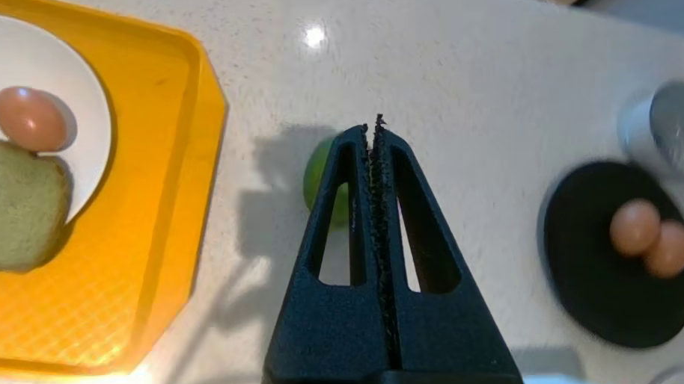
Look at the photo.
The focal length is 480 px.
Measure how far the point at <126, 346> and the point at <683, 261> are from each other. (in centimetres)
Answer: 54.7 cm
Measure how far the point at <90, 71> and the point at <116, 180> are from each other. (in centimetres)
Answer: 9.3 cm
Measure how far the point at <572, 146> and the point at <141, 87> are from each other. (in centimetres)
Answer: 46.5 cm
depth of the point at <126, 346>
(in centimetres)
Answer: 37.2 cm
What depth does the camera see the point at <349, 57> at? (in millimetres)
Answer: 486 mm
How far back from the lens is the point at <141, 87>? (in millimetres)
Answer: 414 mm
